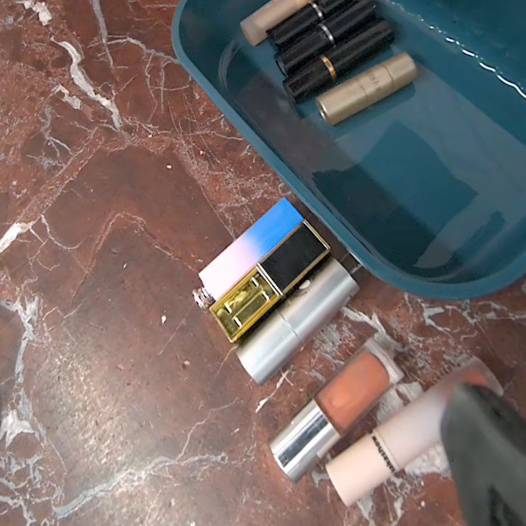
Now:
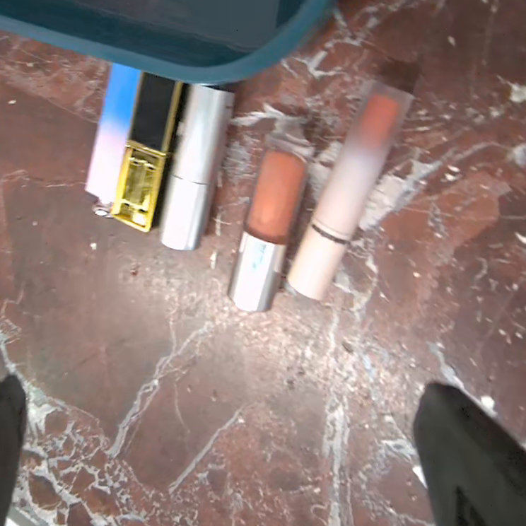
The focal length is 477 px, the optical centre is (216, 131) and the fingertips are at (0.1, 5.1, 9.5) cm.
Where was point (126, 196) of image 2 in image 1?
[230, 303]
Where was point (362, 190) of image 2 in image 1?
[427, 439]
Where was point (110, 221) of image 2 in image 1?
[195, 310]
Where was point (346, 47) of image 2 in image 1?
[461, 318]
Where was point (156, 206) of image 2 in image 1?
[250, 328]
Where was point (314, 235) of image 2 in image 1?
[371, 447]
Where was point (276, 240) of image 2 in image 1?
[337, 427]
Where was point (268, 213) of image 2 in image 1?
[340, 400]
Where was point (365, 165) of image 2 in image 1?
[442, 420]
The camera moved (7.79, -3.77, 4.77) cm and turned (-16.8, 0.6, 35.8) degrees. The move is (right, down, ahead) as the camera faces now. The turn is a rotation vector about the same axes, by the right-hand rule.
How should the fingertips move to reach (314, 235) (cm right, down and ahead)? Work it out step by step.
Same point in image 1: (371, 447)
Lens distortion: small, but non-square pixels can throw off triangulation
Depth ≈ 20.7 cm
Right of the camera ≈ 4.3 cm
Down from the camera ≈ 4.2 cm
Offset = (right, down, depth) - fingertips = (4.3, 4.2, 20.7) - (0.1, 5.1, 9.5) = (4.2, -0.9, 11.2) cm
Between the fingers? no
